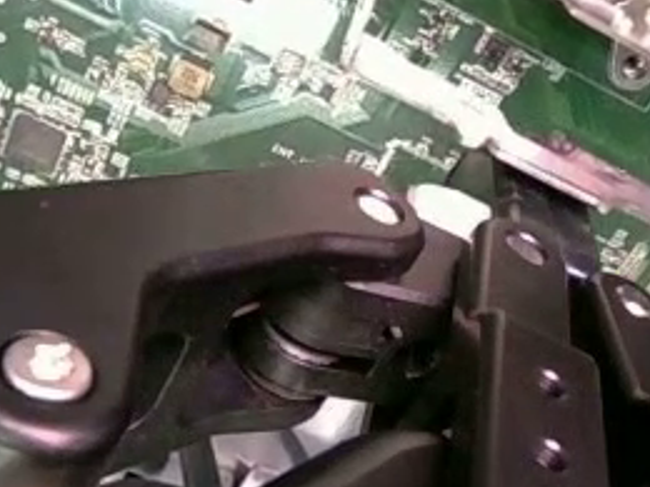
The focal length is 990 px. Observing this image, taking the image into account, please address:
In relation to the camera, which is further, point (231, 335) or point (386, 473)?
point (231, 335)

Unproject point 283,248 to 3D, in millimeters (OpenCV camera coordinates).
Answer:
(-4, 1, 101)

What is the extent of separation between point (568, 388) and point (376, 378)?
28mm

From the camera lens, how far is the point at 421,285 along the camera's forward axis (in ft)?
0.38

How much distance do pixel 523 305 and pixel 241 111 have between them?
110mm

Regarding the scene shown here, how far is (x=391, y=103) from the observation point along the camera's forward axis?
202mm

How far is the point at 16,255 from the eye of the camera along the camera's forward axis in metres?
0.08

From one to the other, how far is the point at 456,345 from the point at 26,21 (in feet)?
0.43

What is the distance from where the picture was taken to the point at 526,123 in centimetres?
20.0

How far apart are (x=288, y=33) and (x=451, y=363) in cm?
11.0

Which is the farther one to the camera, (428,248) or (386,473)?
(428,248)

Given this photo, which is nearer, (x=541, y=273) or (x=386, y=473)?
(x=386, y=473)

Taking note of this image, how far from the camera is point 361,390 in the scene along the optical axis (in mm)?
115

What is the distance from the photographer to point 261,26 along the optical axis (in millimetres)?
196

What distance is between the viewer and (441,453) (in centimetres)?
8.7

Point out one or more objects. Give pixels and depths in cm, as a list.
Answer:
- silver cpu cover (631,23): 18.3 cm

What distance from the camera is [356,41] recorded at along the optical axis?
0.634 feet

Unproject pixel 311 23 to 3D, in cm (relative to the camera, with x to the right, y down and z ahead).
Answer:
(-0.2, -4.3, 19.5)
